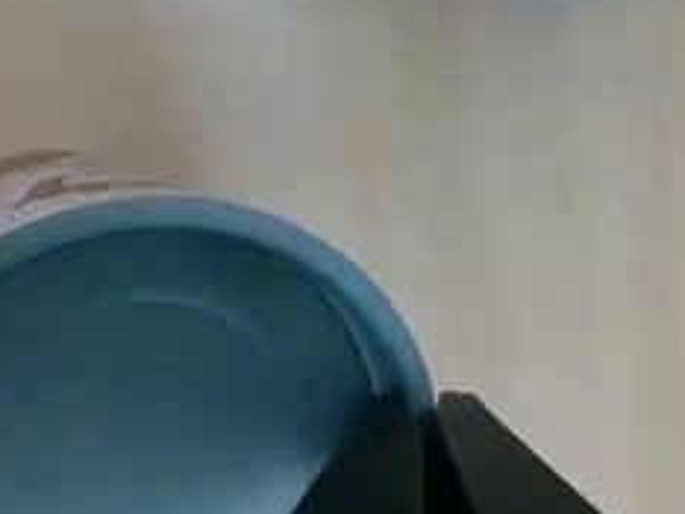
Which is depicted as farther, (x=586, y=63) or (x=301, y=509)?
(x=586, y=63)

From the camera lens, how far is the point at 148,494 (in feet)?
0.353

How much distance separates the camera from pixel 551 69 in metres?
0.183

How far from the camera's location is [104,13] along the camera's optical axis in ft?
0.533

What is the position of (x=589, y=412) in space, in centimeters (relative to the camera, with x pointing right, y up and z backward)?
(5.3, -3.4, -20.8)

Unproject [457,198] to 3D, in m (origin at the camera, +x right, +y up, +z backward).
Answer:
(0.022, 0.011, -0.186)

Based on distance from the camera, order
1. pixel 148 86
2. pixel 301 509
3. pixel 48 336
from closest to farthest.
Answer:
pixel 301 509 → pixel 48 336 → pixel 148 86

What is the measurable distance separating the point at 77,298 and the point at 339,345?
0.098 feet

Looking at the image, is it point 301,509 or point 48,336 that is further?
point 48,336

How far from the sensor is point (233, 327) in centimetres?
10.7

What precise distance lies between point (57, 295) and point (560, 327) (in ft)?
0.409

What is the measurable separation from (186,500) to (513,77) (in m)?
0.108

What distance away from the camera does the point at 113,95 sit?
0.166 meters

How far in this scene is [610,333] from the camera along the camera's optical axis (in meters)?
0.204

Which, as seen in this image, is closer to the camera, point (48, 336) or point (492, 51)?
point (48, 336)

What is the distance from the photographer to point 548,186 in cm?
19.0

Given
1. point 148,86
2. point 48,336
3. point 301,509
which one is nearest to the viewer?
point 301,509

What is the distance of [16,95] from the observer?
0.202m

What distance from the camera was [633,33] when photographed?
0.185m

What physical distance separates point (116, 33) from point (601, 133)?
0.094 meters

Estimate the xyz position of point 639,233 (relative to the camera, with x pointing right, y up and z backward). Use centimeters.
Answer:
(6.1, 0.5, -19.8)

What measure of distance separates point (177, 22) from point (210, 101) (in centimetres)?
1.5

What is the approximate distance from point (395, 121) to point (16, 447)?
0.099 metres
